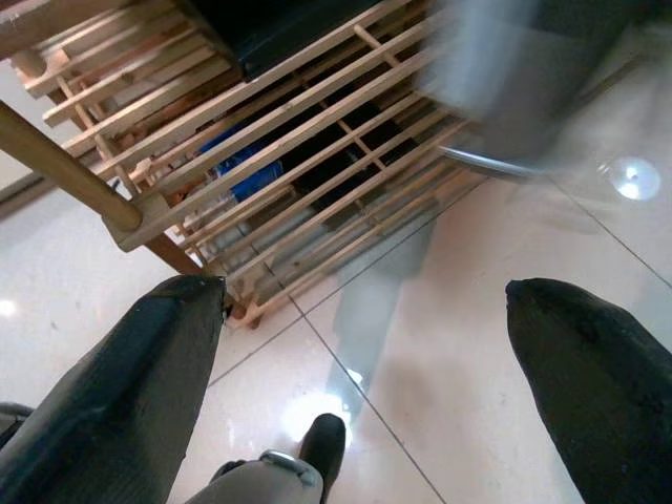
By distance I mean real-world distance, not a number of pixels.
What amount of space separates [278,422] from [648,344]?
0.694 m

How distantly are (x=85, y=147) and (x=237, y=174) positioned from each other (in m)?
0.142

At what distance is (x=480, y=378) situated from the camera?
2.255 ft

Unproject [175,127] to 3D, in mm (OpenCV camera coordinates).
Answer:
(-134, -99, 351)

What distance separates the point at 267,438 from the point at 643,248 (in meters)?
0.731

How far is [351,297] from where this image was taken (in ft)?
2.464

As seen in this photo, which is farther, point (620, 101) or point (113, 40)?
point (620, 101)

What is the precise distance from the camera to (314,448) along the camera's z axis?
0.586 metres

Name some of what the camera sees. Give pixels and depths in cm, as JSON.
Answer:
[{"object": "tiled floor", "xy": [473, 348], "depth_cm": 70.6}]

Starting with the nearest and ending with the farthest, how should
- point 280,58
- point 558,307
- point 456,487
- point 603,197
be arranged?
point 558,307
point 280,58
point 456,487
point 603,197

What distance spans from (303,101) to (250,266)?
30.0 cm

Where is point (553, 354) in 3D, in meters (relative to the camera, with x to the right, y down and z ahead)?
(0.042, 0.021, 0.082)

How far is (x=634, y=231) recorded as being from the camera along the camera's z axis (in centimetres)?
77.1

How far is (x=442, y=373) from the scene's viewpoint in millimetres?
695

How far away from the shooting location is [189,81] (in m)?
0.416

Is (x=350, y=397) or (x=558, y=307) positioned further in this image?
(x=350, y=397)

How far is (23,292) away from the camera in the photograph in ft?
2.625

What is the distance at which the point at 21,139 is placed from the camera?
24.6 centimetres
